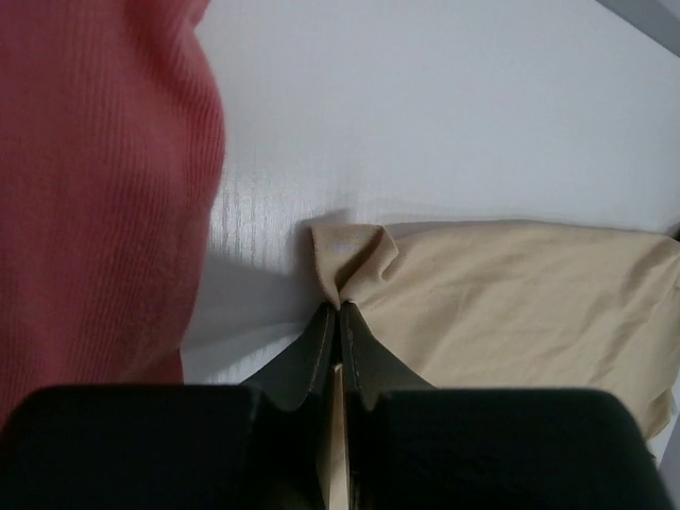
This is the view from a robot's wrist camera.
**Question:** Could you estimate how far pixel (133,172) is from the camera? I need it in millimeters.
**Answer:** 92 millimetres

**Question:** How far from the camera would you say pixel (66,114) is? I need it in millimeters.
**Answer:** 83 millimetres

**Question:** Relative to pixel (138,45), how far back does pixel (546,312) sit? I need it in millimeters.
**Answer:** 166 millimetres

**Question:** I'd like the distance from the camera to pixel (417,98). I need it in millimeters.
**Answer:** 147 millimetres

